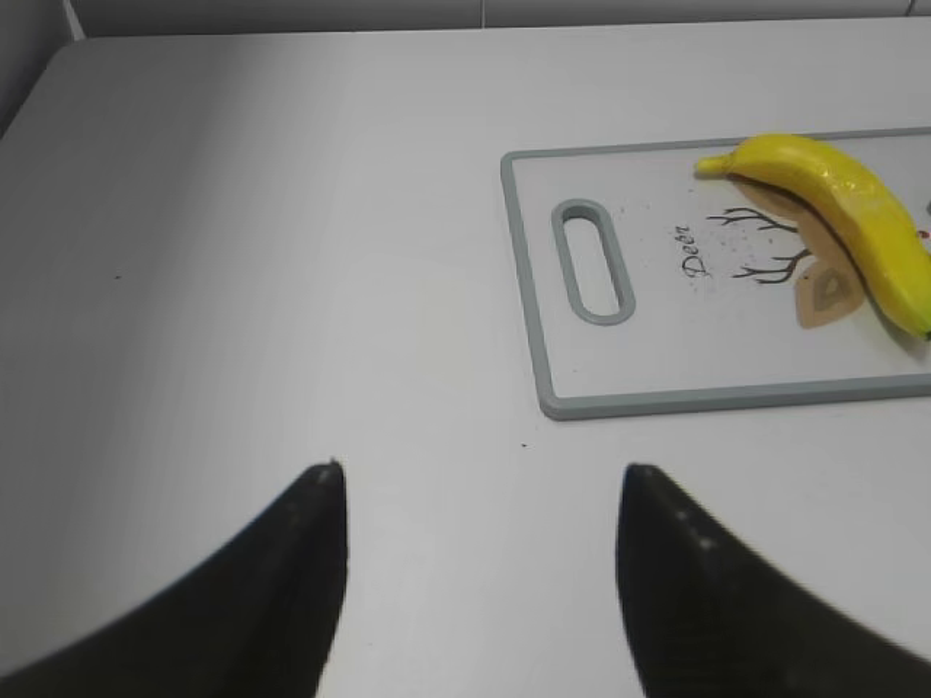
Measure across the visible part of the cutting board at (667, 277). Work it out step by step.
True span ≈ 20.8 cm
Opposite edges: (519, 287), (852, 266)
Span in pixels = √((852 - 519)² + (287 - 266)²) = 334 px
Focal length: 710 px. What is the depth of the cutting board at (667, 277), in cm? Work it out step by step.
Distance from the camera = focal length · true span / span in pixels = 710 · 20.8 / 334 = 44.2 cm
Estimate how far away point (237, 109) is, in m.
0.577
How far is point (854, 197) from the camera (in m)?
0.448
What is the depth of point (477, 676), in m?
0.310
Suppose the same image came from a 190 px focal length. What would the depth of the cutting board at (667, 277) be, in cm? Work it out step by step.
Distance from the camera = focal length · true span / span in pixels = 190 · 20.8 / 334 = 11.8 cm
